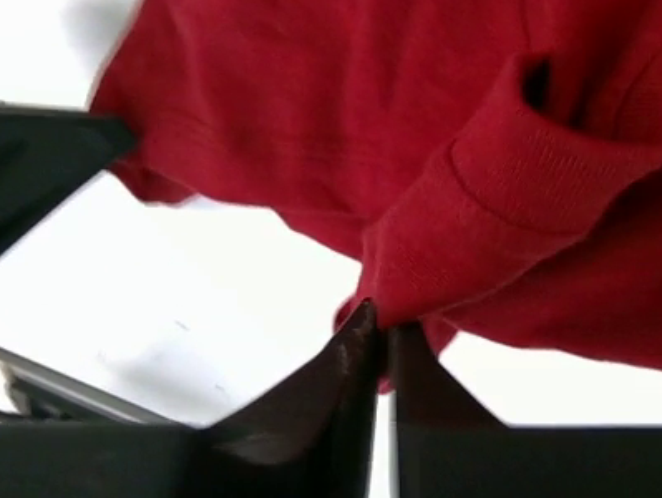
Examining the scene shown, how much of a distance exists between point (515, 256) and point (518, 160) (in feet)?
0.065

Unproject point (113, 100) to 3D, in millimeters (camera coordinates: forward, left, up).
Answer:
(257, 82, 57)

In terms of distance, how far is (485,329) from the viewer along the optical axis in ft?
0.547

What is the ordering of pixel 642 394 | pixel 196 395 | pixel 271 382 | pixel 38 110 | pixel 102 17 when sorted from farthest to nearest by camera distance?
pixel 196 395 → pixel 271 382 → pixel 102 17 → pixel 38 110 → pixel 642 394

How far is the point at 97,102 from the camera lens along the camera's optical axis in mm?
260

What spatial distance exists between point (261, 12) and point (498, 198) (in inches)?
4.87

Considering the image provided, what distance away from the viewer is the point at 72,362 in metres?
0.490

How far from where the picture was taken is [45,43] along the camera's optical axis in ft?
1.051

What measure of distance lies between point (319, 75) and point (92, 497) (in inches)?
7.14

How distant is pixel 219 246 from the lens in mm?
310

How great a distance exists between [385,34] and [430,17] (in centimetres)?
1.6

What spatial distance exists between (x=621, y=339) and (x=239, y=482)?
0.132 m

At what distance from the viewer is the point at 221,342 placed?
350mm

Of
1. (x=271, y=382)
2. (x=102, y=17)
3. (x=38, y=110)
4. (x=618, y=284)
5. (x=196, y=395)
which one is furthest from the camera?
(x=196, y=395)

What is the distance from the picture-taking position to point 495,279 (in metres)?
0.129

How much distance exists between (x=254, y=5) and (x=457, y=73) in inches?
3.06

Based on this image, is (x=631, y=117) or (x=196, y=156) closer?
(x=631, y=117)

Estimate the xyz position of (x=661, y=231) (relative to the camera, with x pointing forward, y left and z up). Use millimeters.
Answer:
(138, -74, 4)

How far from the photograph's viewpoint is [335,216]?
0.701 ft

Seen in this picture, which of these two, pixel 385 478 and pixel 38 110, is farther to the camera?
pixel 38 110

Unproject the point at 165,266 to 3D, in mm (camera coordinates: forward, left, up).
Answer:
(349, 84, -9)

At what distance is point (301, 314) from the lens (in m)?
0.296

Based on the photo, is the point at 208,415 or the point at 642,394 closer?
the point at 642,394
